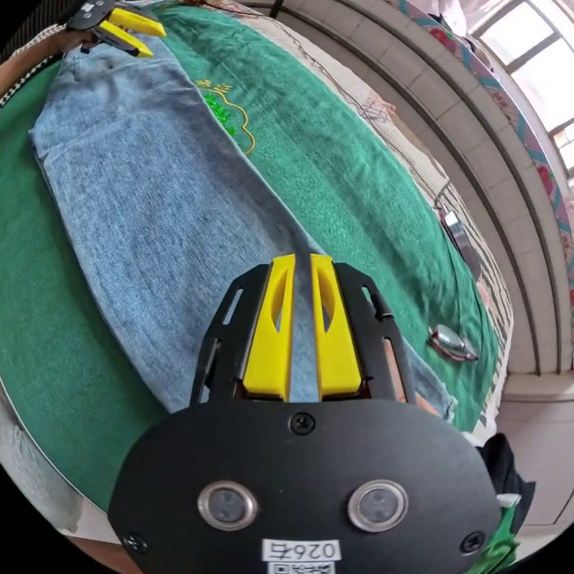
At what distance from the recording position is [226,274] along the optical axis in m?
0.24

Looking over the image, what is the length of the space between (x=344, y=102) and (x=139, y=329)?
1.898ft

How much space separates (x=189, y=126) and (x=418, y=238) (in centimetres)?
44.3

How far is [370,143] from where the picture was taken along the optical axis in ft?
1.15

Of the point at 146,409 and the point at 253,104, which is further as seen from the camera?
the point at 253,104

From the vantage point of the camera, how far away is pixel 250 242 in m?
0.25

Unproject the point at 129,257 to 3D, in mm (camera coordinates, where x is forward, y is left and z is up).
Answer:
(205, 181, 28)

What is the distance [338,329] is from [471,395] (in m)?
0.57

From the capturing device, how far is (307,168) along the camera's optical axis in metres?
0.30

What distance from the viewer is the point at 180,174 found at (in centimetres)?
23.4

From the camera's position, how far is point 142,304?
0.20 metres

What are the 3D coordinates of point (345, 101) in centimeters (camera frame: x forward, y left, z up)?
(38.7, -13.8, 46.4)

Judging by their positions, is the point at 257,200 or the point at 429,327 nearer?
the point at 257,200

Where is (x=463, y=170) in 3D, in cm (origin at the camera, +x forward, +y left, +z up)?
(81.7, -101.0, 65.0)

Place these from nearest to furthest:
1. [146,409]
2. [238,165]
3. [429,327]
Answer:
1. [146,409]
2. [238,165]
3. [429,327]

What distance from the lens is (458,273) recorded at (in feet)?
1.20

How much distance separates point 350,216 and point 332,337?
0.29m

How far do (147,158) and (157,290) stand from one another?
184 millimetres

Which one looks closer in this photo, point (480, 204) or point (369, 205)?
point (369, 205)

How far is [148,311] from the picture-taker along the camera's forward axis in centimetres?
20.5

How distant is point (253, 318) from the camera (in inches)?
3.33

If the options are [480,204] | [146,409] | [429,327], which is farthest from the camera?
[480,204]

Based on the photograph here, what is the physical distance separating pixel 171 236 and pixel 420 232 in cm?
41.8
